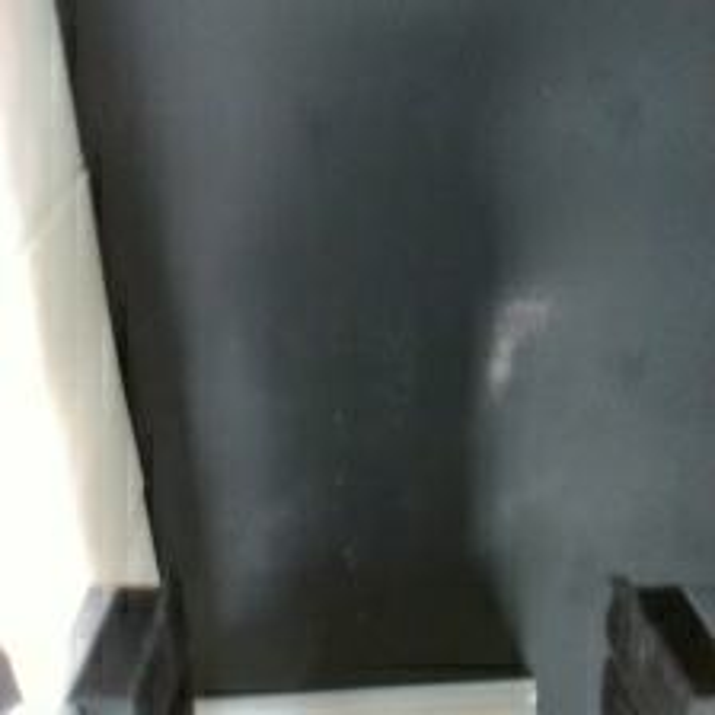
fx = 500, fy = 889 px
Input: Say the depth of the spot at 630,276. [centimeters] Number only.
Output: 12.3
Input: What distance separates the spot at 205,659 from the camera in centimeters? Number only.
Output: 15.9
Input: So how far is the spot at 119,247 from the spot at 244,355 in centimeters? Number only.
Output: 3.1
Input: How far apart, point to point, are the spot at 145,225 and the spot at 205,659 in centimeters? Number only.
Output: 8.3
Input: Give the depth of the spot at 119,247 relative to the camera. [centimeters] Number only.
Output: 11.7
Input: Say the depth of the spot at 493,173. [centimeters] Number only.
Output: 11.4
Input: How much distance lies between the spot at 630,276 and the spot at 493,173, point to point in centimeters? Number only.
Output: 3.8
